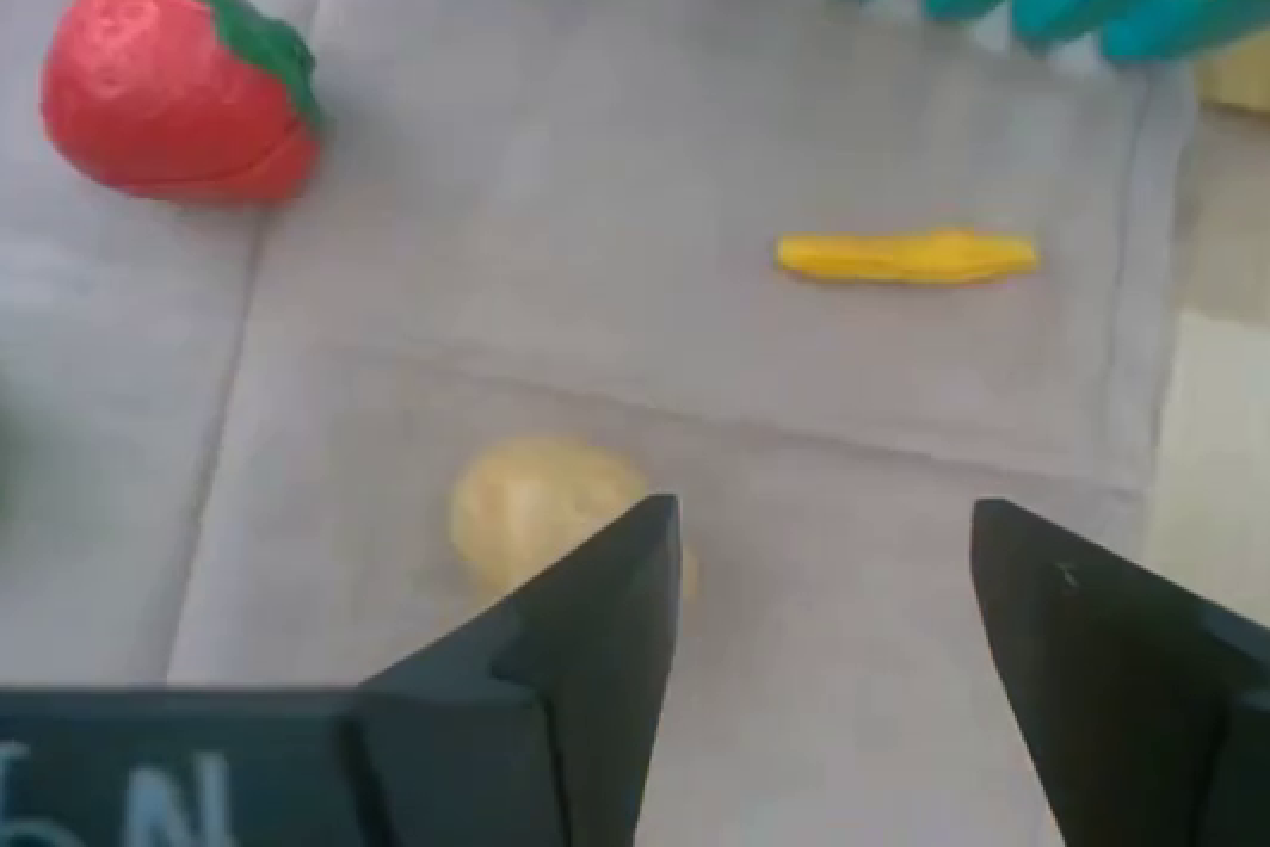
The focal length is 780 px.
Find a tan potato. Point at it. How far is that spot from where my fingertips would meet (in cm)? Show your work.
Where the fingertips would meet: at (814, 550), depth ≈ 10.9 cm
Tan potato: at (545, 507), depth ≈ 16.3 cm
Forward = object depth - fingertip depth = 16.3 - 10.9 = 5.4 cm
Right of the fingertips ≈ -5.1 cm
Down from the fingertips ≈ 0.0 cm
Straight-line distance = √(forward² + right² + down²) = √(5.4² + (-5.1)² + 0.0²) = 7.4 cm
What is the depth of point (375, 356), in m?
0.18
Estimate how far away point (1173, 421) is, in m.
0.22
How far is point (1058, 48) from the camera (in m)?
0.22
